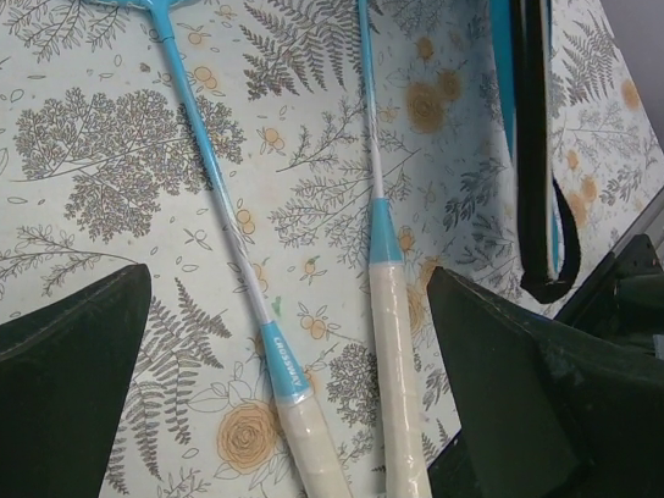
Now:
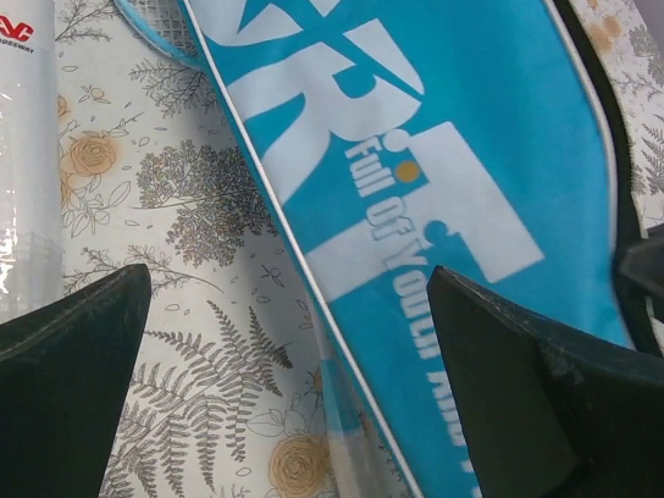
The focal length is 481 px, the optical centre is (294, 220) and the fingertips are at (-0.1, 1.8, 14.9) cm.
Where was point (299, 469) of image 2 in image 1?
[249, 437]
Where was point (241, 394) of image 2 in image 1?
[177, 375]
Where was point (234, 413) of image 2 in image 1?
[173, 395]
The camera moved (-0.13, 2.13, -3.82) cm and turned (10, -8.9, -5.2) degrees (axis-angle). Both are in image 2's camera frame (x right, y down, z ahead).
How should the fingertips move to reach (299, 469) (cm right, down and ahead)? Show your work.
Match in image 1: (249, 437)
Lens distortion: small
With the camera's turn undone = (249, 437) rotated by (-10, 8.9, 5.2) degrees = (298, 544)
Shift in y = 544 - 469 = 75 px
Pixels from centre = 544 - 220 = 324 px
Depth = (focal length · move down - pixels from centre · move ahead) / shift = (481 · 2.13 - 324 · (-3.82)) / 75 = (1024.53 - (-1237.68)) / 75 = 2262.21 / 75 = 30.2 cm
Right of the camera = (x - centre x) · depth / focal length = (299 - 294) · 30.2 / 481 = 0.3 cm
Down from the camera = (y - centre y) · depth / focal length = (469 - 220) · 30.2 / 481 = 15.6 cm
Offset = (right, down, depth) - fingertips = (0.3, 15.6, 30.2) - (-0.1, 1.8, 14.9) = (0.4, 13.8, 15.3) cm
Between the fingers? no
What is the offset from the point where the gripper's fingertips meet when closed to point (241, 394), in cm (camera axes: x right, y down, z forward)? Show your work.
Match in image 1: (177, 375)
Lens distortion: small
With the camera's turn undone = (177, 375) rotated by (-10, 8.9, 5.2) degrees = (230, 459)
Shift in y = 459 - 394 = 65 px
Pixels from centre = 459 - 220 = 239 px
Depth = (focal length · move down - pixels from centre · move ahead) / shift = (481 · 2.13 - 239 · (-3.82)) / 65 = (1024.53 - (-912.98)) / 65 = 1937.51 / 65 = 29.8 cm
Right of the camera = (x - centre x) · depth / focal length = (241 - 294) · 29.8 / 481 = -3.3 cm
Down from the camera = (y - centre y) · depth / focal length = (394 - 220) · 29.8 / 481 = 10.8 cm
Offset = (right, down, depth) - fingertips = (-3.3, 10.8, 29.8) - (-0.1, 1.8, 14.9) = (-3.2, 9.0, 14.9) cm
Between the fingers? no
